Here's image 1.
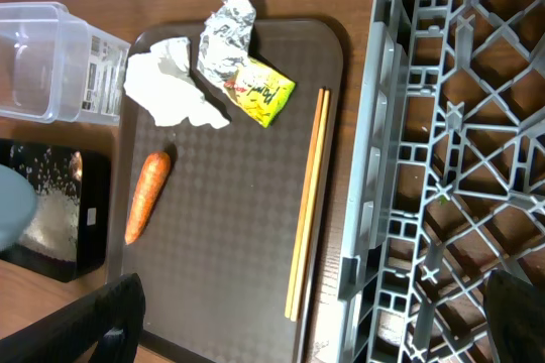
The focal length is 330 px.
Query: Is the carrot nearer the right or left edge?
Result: left
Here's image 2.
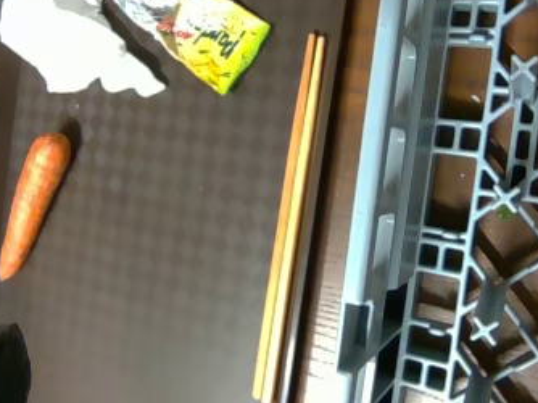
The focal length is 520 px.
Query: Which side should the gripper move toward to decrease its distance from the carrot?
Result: left
